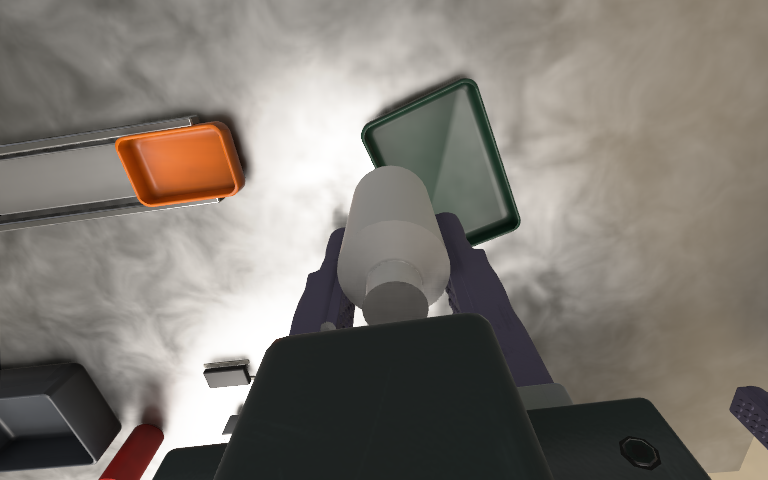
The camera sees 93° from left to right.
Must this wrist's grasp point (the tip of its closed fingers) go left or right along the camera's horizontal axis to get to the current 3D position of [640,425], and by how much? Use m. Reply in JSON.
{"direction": "right", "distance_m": 0.033}

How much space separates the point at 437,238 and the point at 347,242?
0.027 meters

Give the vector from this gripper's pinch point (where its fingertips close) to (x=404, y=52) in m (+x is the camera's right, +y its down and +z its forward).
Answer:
(0.011, -0.147, 0.122)

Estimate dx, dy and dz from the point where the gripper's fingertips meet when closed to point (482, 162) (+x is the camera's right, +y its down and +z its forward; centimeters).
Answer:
(8.2, -6.7, 15.6)

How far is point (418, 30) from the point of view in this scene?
0.284 metres

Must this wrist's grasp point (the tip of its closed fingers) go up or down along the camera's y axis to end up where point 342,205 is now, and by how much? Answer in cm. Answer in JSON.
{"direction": "up", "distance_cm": 3.1}

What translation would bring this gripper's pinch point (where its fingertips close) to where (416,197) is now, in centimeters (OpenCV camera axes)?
(0.7, -1.4, -3.5)

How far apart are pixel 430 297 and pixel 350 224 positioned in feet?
0.118

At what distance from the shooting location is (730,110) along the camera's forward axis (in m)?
0.306

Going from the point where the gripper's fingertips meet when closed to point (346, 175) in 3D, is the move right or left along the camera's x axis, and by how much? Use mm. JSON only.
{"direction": "left", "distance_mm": 39}

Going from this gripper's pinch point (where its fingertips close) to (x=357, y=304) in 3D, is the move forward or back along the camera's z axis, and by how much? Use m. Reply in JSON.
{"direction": "back", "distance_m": 0.048}

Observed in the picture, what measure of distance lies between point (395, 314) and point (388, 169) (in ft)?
0.259

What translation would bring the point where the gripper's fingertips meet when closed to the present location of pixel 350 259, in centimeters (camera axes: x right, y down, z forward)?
(-1.5, 0.7, -5.7)

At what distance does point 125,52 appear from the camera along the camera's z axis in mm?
294

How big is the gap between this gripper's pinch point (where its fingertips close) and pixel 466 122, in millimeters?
184

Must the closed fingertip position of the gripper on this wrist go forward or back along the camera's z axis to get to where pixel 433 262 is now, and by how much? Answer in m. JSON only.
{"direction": "back", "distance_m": 0.058}

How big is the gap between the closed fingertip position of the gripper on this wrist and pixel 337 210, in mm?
189

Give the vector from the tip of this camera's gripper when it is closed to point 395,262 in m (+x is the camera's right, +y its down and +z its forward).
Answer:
(-0.002, 0.008, -0.063)

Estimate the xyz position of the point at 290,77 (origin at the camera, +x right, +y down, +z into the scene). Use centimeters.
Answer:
(-7.6, -13.3, 30.0)

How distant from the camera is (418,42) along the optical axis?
0.288 metres
